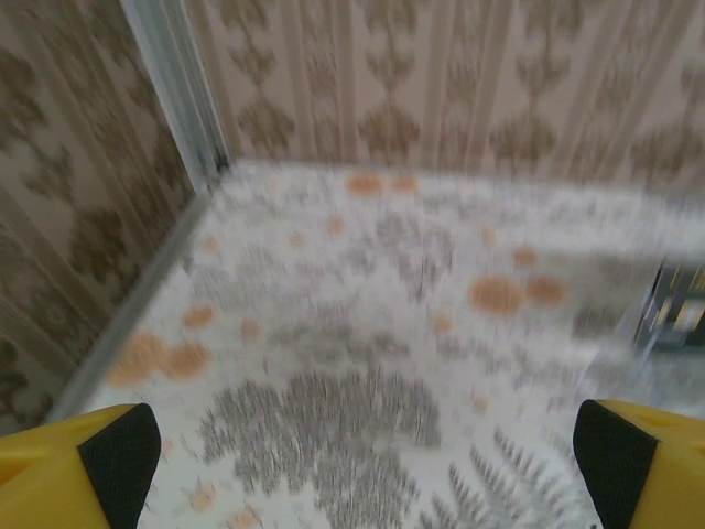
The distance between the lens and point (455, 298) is 344 mm.
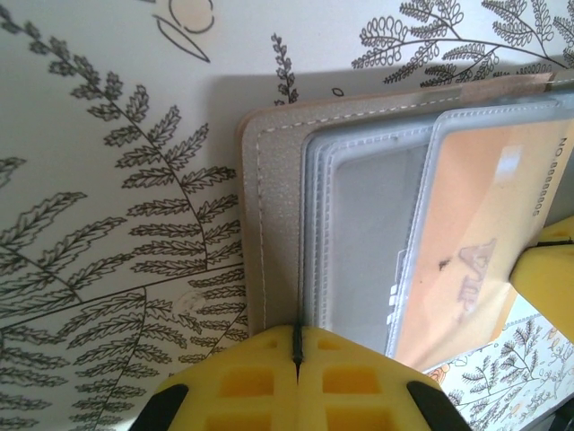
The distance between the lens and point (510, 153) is 92 mm.
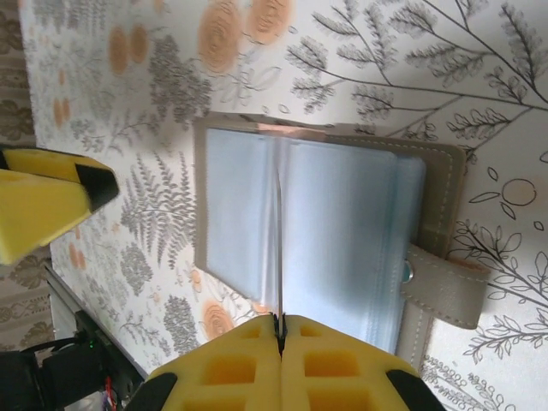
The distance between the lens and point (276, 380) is 60 mm.
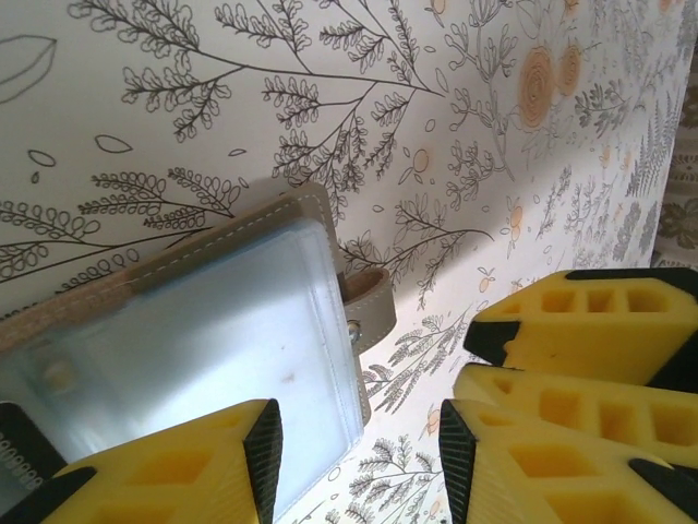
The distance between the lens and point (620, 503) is 55 mm.
